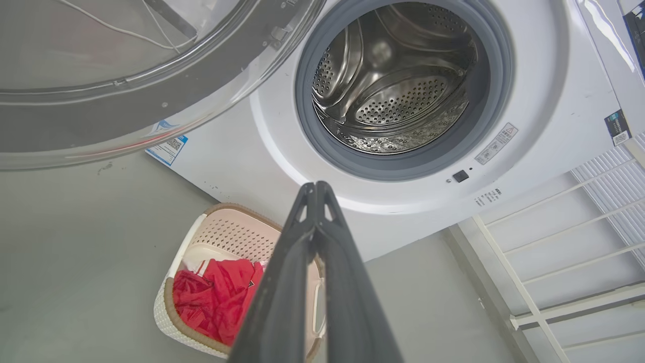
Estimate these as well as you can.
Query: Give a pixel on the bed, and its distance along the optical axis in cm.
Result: no bed visible
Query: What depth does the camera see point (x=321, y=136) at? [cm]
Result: 48.5 centimeters
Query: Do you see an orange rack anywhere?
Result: no
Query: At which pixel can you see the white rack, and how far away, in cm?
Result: (x=554, y=242), 155.0 centimeters
